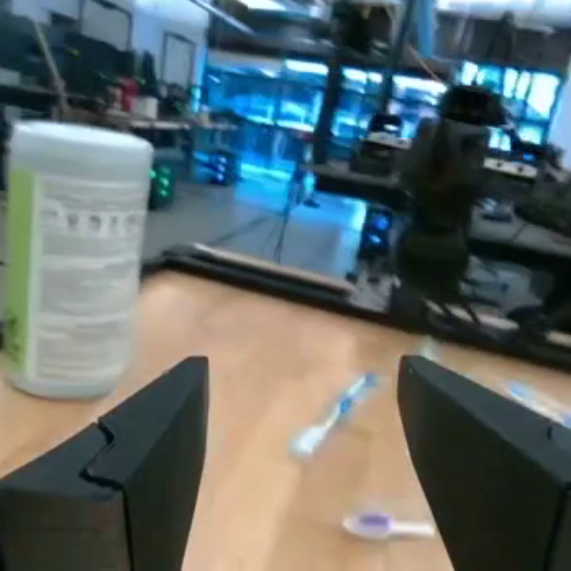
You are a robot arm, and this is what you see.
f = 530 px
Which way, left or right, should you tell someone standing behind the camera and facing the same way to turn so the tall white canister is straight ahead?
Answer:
left
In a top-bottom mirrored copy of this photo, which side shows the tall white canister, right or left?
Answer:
left
